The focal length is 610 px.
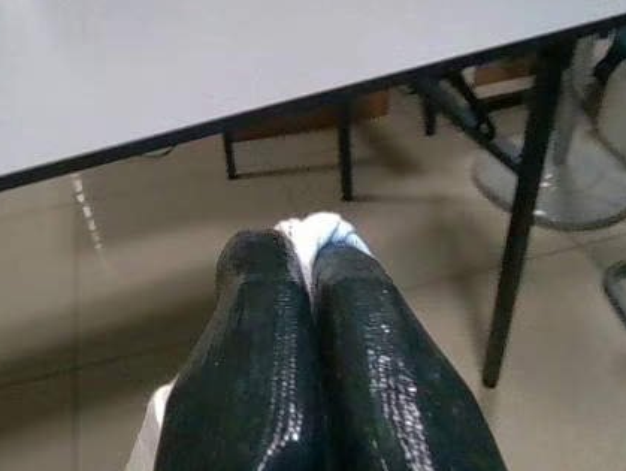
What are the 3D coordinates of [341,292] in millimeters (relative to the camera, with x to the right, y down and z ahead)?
(3, 7, 79)

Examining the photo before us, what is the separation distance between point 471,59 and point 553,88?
0.685ft

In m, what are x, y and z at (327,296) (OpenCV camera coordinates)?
(0.002, 0.008, 0.081)

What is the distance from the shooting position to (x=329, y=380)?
0.229 ft

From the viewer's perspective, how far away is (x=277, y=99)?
520 millimetres

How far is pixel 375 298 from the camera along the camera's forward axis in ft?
0.253

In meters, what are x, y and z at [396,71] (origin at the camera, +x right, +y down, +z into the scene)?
(0.075, -0.149, 0.547)

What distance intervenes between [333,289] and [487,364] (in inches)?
40.07

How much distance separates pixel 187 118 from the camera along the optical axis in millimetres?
504

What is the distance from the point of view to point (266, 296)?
7.6 centimetres

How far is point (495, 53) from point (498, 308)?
486 mm

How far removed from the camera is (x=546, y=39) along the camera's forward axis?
595 millimetres

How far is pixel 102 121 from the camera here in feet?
1.664

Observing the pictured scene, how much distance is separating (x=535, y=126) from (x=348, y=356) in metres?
0.771

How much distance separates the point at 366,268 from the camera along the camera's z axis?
8.5 cm

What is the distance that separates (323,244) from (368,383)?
3.5 cm

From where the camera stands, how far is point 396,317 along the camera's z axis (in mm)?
74
